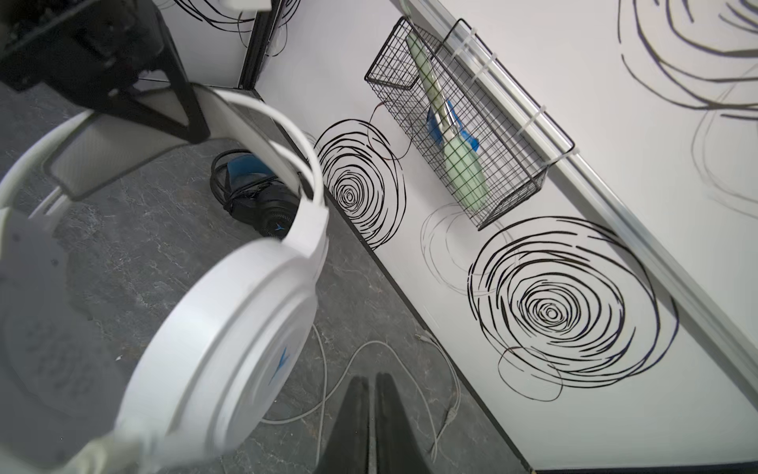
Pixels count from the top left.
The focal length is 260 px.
If you swept your gaze across the photo from one side edge to the other, which edge, right or left, should you start from to reach the white plastic over-ear headset at [222, 352] as early as possible?
left
With respect to the white plastic over-ear headset at [222, 352], does a rightward slide of the gripper in the camera image move it toward it or away from it?
away from it
